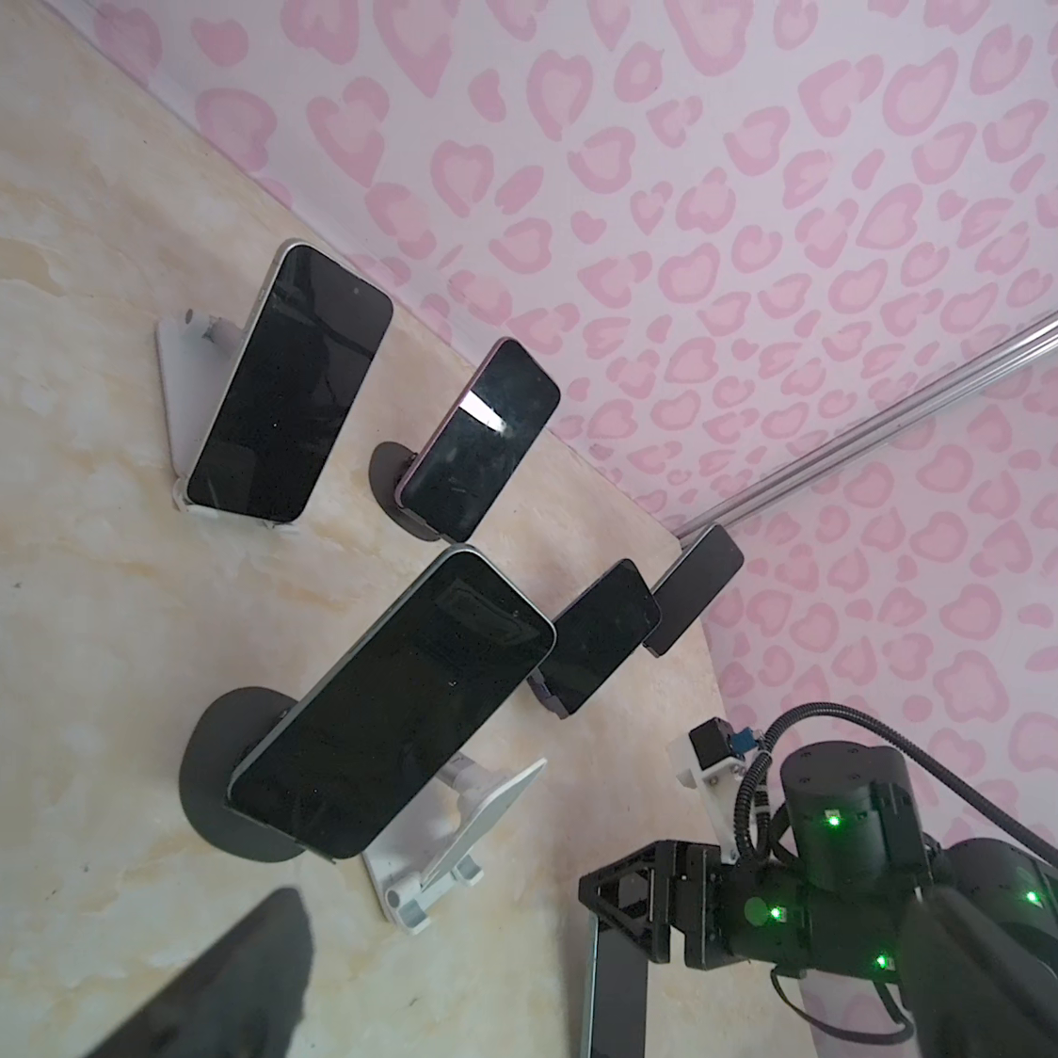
Operator: Left or right: which way does the white stand near column 420, row 857 travel to reach the round stand near column 238, row 719 in this shot?
Robot: Left
Operator: Tell me: right or left, which way does the phone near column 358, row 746 have to move to be centred across the width of the photo?
Robot: Right
Operator: Is the gripper opening of 2 inches wide enough to fit around the phone? Reply YES or NO.
Robot: NO
